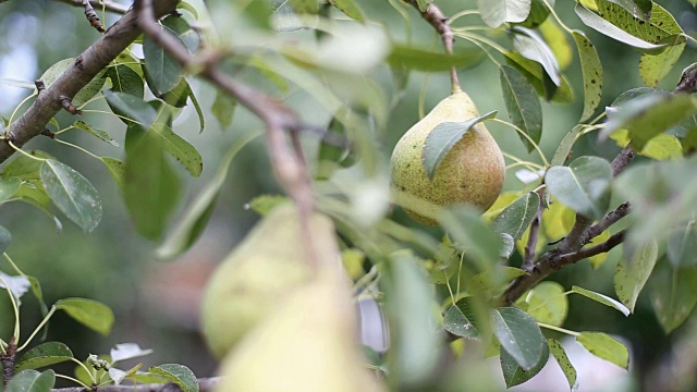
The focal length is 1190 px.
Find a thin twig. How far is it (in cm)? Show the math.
Pixel: (534, 234)
Opposite edges: (525, 270), (543, 188)
Apparent size = √((543 - 525)² + (270 - 188)²) = 84 px
True size ≈ 5.6 cm
Distance from the camera = focal length · true size / apparent size = 1190 · 5.6 / 84 = 79.3 cm
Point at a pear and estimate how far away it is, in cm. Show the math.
Pixel: (261, 276)
Opposite edges: (205, 338), (319, 213)
Apparent size = √((319 - 205)² + (338 - 213)²) = 169 px
True size ≈ 6.3 cm
Distance from the camera = focal length · true size / apparent size = 1190 · 6.3 / 169 = 44.4 cm
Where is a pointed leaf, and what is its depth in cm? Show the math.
Pixel: (200, 208)
Opposite edges: (167, 258), (254, 133)
Apparent size = √((254 - 167)² + (258 - 133)²) = 152 px
True size ≈ 6.0 cm
Distance from the camera = focal length · true size / apparent size = 1190 · 6.0 / 152 = 47.0 cm
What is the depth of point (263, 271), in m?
0.44
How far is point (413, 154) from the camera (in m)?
0.75
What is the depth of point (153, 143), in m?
0.51
